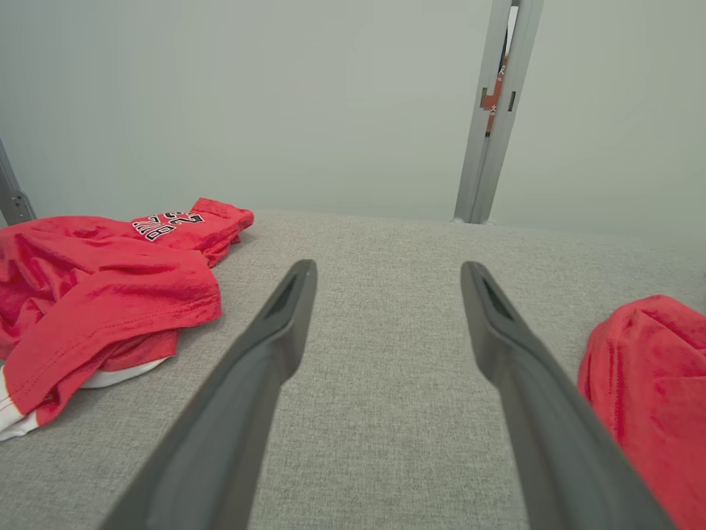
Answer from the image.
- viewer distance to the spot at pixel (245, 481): 6.4 cm
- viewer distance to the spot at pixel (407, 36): 58.5 cm
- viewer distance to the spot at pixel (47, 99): 69.8 cm
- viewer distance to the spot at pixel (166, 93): 67.4 cm
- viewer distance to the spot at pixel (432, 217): 76.2 cm
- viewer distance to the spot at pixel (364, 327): 27.4 cm
